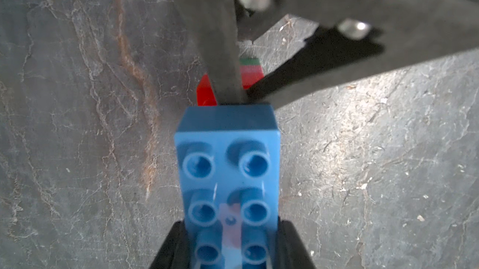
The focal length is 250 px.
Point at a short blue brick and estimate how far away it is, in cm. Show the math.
Position in the image: (228, 138)
Edge pixels: (183, 199), (278, 199)
Size in the image = 278 − 183 = 95 px
True size ≈ 3.1 cm
Depth = focal length × true size ÷ size in the image = 250 × 3.1 ÷ 95 = 8.2 cm
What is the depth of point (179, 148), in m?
0.076
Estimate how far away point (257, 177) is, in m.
0.075
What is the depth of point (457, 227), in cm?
19.6
